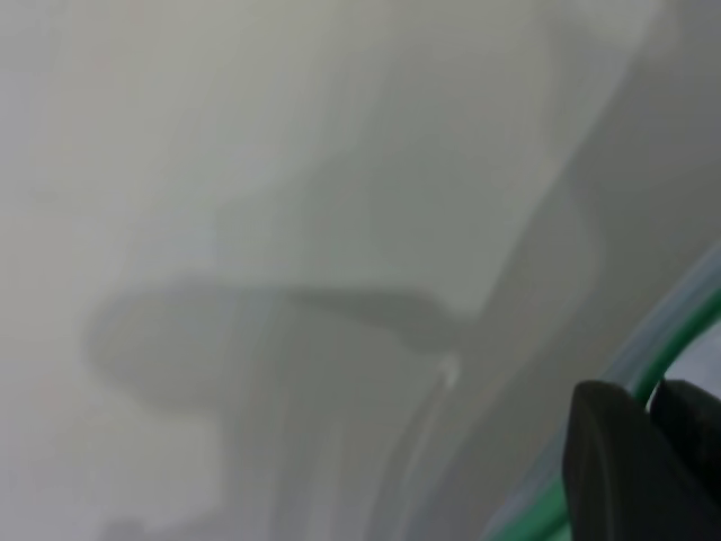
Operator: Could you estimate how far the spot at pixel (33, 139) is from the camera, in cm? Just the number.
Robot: 19.2
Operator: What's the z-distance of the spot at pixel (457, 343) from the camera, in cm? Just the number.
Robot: 20.3
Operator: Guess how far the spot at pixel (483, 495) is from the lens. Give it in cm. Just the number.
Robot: 20.4
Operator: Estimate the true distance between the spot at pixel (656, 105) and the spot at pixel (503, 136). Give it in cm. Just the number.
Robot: 5.2
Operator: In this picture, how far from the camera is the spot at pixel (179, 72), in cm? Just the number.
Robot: 19.8
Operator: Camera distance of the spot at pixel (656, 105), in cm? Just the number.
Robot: 22.1
